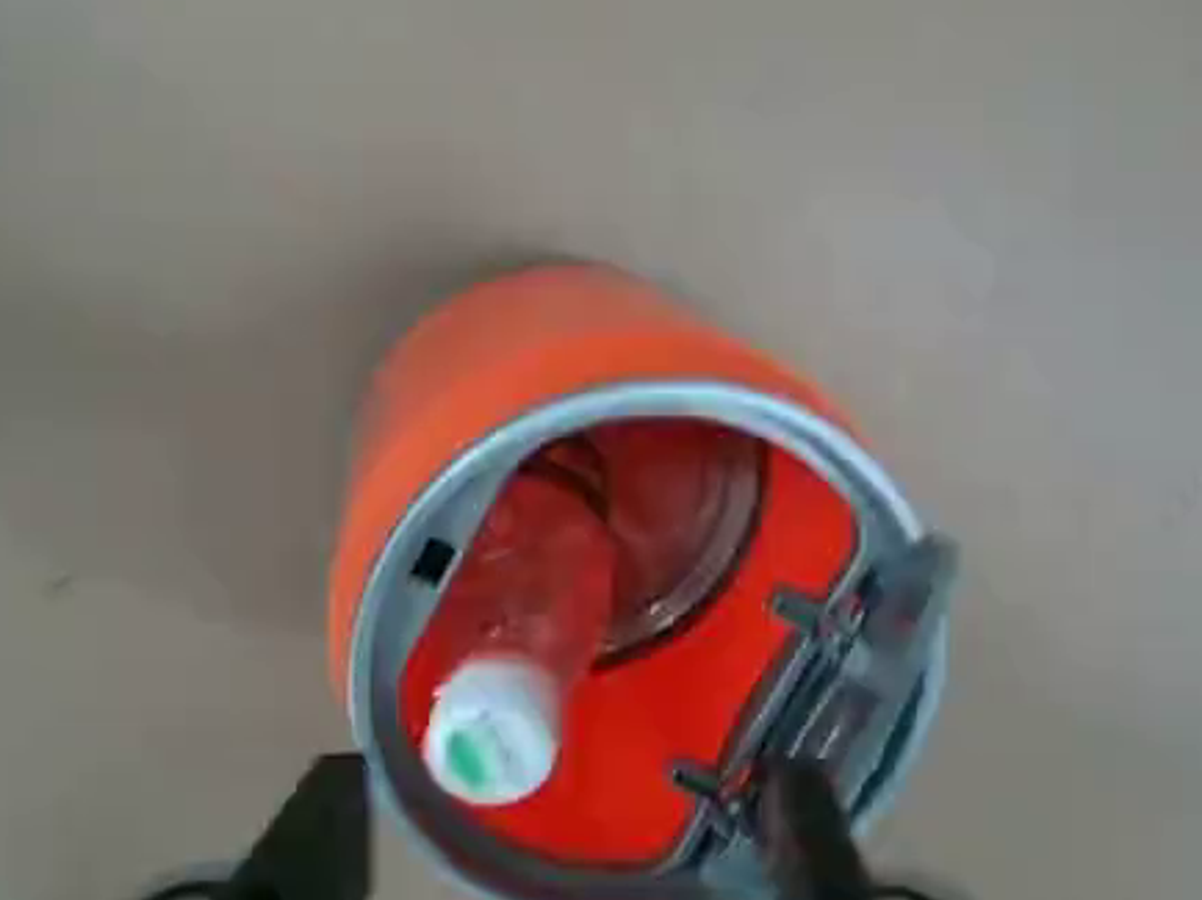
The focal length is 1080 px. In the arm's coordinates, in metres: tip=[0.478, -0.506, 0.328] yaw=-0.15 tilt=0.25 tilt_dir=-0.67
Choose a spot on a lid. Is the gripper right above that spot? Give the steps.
Lid: pixel (491, 743)
Going straight down, the gripper lands at: (462, 388)
Error right in the picture ~ -0.007 m, ignoring height (the point only appears right of the landing spot because of the viewpoint)
Error up in the picture ~ -0.041 m
Picture right, in the arm's axes = (cos(yaw), sin(yaw)) = (cos(-0.15), sin(-0.15)) = (0.989, -0.149)
Picture up, in the arm's axes = (-sin(yaw), cos(yaw)) = (0.149, 0.989)
Move = error right * picture right + error up * picture up = -0.007 * (0.989, -0.149) + (-0.041) * (0.149, 0.989) = (-0.013, -0.040) m
New position = tip + move = (0.478, -0.506) + (-0.013, -0.040) = (0.465, -0.546) m
Distance to move = sqrt((-0.013)**2 + (-0.040)**2) = 0.042 m
Lined up (within 0.02 m)? 0.042 >= 0.02, so no
